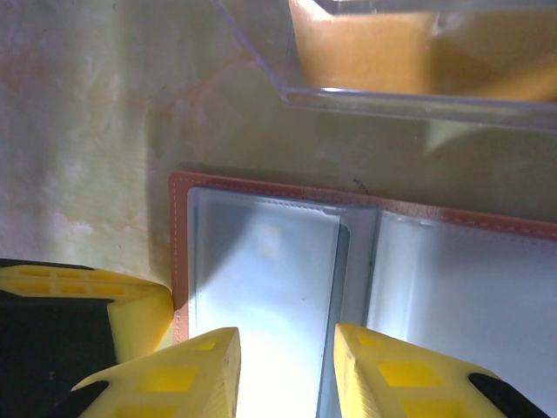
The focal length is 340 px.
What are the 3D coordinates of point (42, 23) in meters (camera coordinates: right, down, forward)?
(-0.119, -0.093, 0.167)

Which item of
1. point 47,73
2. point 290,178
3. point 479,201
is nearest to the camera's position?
point 479,201

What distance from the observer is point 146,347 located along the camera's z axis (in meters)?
0.127

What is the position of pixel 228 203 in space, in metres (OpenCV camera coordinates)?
(-0.018, -0.002, 0.119)

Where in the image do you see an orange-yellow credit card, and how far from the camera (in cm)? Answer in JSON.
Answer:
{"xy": [374, 43], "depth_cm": 9.9}

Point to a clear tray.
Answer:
[261,62]

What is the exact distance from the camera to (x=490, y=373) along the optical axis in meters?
0.064

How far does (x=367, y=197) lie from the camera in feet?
0.353

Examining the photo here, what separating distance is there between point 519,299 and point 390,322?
0.110 ft

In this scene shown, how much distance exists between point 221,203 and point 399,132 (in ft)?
0.208

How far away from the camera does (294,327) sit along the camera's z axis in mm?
114

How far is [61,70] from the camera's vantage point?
167mm

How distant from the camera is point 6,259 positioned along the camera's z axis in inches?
5.35

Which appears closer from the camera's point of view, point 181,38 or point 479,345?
point 479,345

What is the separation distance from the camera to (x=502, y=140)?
0.089m

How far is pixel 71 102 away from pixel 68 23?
0.118 feet

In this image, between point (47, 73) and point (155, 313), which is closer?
point (155, 313)

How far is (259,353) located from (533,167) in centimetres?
10.3

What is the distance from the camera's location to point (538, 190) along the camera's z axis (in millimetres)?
87
